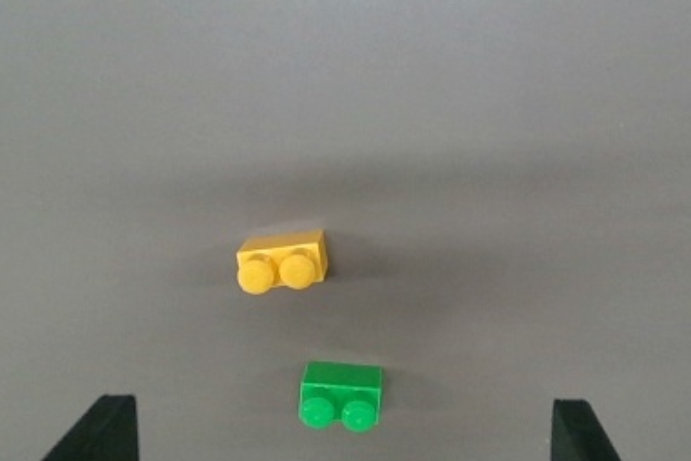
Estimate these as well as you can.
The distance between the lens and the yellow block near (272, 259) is 52 centimeters.
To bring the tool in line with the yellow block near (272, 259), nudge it left.
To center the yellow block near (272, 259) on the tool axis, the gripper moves 8 centimeters to the left and 5 centimeters down.
